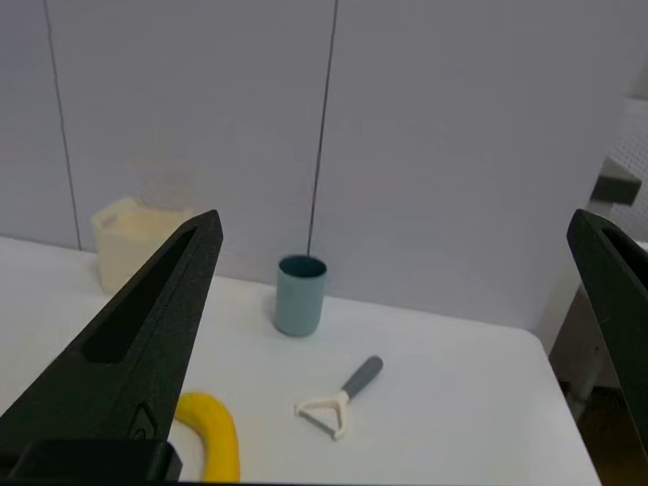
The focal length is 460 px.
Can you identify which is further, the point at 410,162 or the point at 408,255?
the point at 408,255

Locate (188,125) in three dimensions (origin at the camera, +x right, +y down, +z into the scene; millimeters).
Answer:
(-198, -173, 684)

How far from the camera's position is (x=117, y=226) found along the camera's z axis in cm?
73.2

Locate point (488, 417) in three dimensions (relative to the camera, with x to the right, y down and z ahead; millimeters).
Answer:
(213, 226, 572)

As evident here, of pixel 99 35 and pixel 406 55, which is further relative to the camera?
pixel 99 35

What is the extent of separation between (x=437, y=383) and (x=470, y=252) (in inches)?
8.20

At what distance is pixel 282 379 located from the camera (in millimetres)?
599

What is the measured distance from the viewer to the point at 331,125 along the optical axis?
64.1cm

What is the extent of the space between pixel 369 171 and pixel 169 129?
12.01 inches

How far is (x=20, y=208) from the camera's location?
812 mm

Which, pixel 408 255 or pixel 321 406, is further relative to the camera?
pixel 408 255

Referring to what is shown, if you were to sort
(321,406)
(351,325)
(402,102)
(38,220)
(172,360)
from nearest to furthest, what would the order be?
(172,360) → (321,406) → (402,102) → (351,325) → (38,220)

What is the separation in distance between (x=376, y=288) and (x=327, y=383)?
20.9 cm

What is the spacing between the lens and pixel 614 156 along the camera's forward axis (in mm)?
1263

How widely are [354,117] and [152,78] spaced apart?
29.3 cm

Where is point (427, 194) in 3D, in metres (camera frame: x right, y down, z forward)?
(0.153, -0.071, 0.664)

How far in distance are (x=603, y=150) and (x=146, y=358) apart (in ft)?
2.22

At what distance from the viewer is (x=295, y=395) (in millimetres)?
576

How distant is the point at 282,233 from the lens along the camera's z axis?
2.424 ft

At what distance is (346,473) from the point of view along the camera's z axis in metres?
0.48

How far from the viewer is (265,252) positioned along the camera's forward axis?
76.2cm

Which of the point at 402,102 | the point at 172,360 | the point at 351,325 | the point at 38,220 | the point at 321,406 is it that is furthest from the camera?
the point at 38,220

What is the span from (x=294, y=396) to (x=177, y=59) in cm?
48.0
